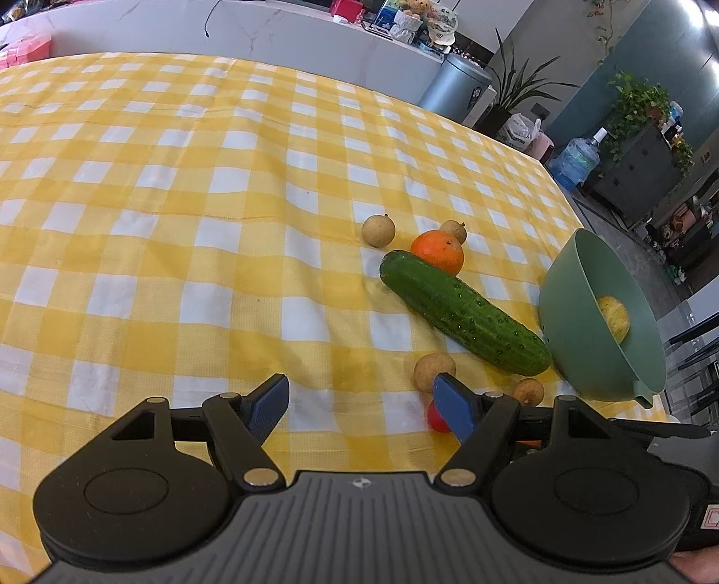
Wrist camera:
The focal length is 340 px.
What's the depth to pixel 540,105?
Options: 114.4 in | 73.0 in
73.0 in
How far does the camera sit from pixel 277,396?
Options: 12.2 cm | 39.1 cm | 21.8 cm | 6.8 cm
12.2 cm
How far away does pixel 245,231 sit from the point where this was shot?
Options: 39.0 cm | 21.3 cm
21.3 cm
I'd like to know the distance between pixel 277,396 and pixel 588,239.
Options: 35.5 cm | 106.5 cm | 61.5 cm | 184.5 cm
35.5 cm
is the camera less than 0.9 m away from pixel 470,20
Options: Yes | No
No
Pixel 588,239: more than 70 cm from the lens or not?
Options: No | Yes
No
